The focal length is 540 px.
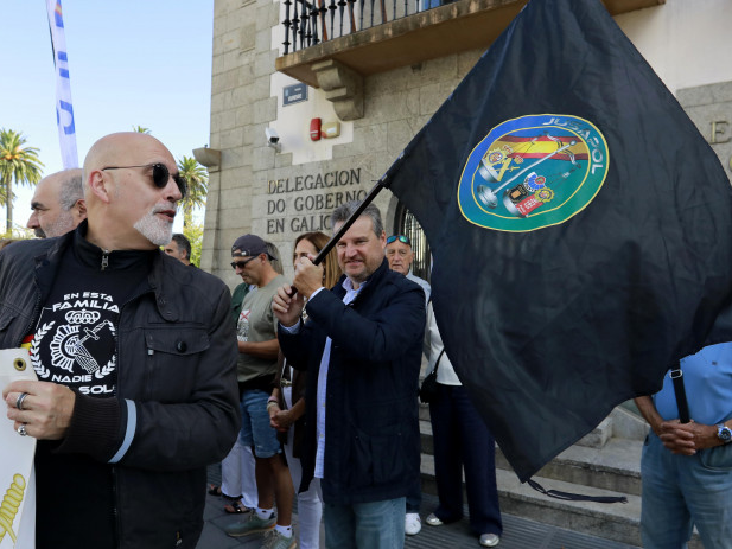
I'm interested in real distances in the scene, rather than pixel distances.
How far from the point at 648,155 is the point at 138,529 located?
1800 millimetres

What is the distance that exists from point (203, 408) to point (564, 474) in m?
3.86

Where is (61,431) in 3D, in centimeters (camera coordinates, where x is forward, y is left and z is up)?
(128, 74, -38)

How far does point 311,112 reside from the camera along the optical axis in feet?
29.4

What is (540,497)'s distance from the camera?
4.20 metres

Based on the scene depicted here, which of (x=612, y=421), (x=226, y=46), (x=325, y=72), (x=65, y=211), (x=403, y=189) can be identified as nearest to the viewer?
(x=403, y=189)

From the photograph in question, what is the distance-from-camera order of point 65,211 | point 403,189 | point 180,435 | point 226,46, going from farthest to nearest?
point 226,46
point 65,211
point 403,189
point 180,435

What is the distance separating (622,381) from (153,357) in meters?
1.32

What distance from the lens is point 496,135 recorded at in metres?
1.72

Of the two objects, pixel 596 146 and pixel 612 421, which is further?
pixel 612 421

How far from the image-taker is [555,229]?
159 centimetres

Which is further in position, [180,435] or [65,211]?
[65,211]

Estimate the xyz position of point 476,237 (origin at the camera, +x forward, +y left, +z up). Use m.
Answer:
(1.65, -0.34, 0.11)

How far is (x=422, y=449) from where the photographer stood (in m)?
5.35

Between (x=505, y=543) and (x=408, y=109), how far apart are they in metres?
5.97

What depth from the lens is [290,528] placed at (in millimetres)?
3603

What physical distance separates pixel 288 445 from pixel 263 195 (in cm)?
665

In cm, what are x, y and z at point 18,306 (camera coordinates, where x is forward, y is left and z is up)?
(159, 104, -10)

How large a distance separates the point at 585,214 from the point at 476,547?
3027 millimetres

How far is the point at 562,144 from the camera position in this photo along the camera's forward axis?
162 cm

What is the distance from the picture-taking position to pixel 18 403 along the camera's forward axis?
124 centimetres

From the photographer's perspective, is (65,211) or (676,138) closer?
(676,138)

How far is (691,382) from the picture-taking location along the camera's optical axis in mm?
2646
